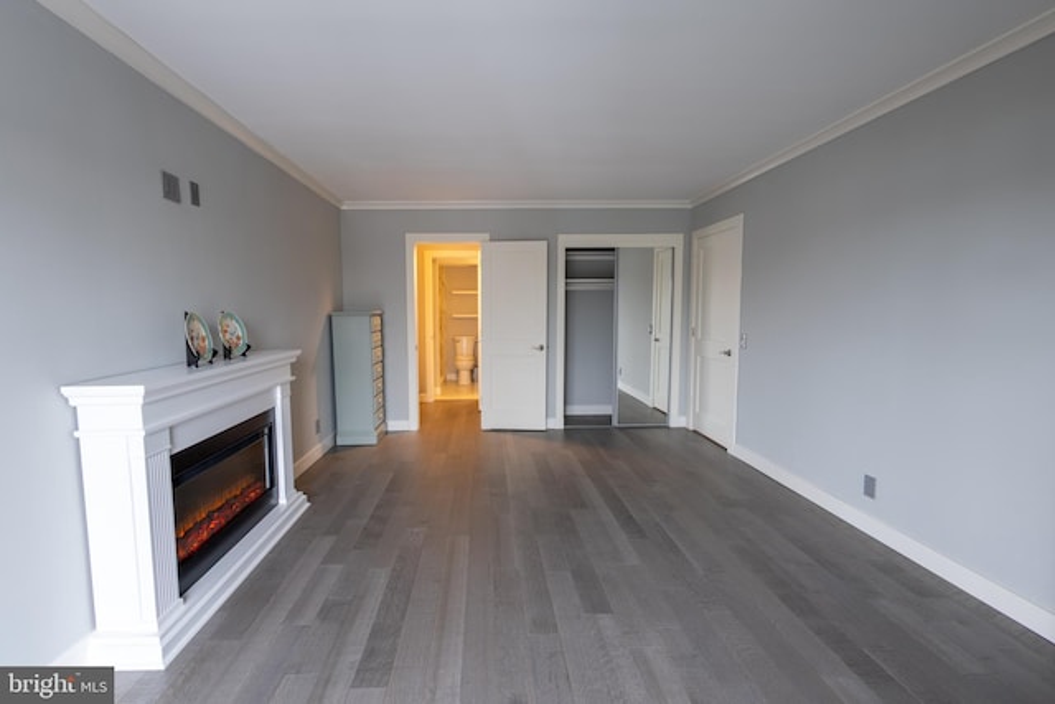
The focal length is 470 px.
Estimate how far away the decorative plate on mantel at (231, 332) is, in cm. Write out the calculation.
Edges: (225, 310), (236, 358)
True size ≈ 27.1 cm
Size in pixels = √((236 - 225)² + (358 - 310)²) = 49 px
Distance from the camera = focal length · true size / size in pixels = 470 · 27.1 / 49 = 259.9 cm
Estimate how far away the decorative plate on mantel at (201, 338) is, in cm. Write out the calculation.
Edges: (193, 312), (199, 366)
True size ≈ 27.0 cm
Size in pixels = √((199 - 193)² + (366 - 312)²) = 54 px
Distance from the camera = focal length · true size / size in pixels = 470 · 27.0 / 54 = 235.0 cm
